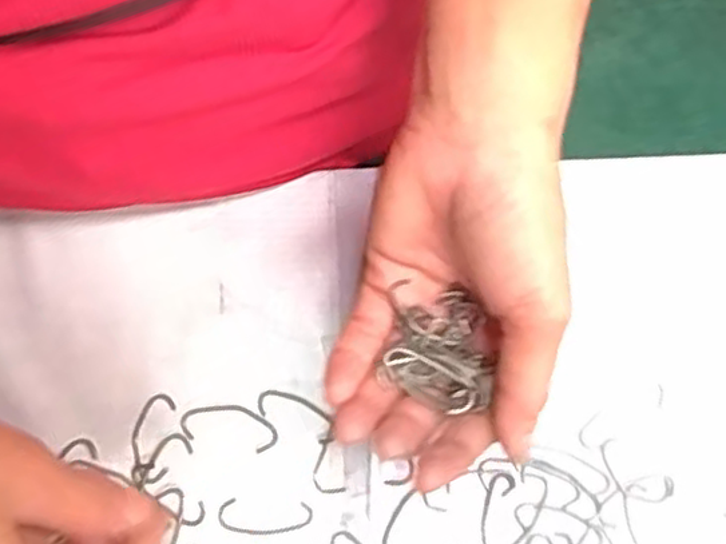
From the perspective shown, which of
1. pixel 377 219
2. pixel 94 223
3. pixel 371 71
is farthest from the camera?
pixel 94 223

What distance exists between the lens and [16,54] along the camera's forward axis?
0.26 m

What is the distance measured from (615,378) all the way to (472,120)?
136 millimetres

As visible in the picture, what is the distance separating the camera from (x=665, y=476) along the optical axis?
334mm

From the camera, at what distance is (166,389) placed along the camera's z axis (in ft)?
1.15

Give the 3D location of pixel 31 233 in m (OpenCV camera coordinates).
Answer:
(-0.139, -0.017, 0.367)

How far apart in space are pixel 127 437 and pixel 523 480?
0.521 ft

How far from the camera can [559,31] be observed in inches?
10.15

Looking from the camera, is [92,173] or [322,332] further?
[322,332]

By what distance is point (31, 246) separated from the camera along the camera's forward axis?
36.6cm

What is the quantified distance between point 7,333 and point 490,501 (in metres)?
0.21

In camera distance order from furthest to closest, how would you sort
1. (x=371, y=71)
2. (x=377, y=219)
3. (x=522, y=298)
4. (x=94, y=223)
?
(x=94, y=223), (x=371, y=71), (x=377, y=219), (x=522, y=298)

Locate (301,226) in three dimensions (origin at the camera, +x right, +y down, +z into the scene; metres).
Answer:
(-0.025, -0.020, 0.362)

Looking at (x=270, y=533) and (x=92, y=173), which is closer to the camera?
(x=92, y=173)

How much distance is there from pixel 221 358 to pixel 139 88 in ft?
0.41

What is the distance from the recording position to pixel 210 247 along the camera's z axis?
0.36 m

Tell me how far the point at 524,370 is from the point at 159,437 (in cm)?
15.6

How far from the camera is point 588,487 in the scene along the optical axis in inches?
13.16

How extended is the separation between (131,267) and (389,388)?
131mm

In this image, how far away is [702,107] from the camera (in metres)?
1.20

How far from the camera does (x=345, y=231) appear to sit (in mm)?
363

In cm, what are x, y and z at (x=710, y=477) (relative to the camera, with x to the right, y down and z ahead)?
(13.9, 8.2, 33.2)
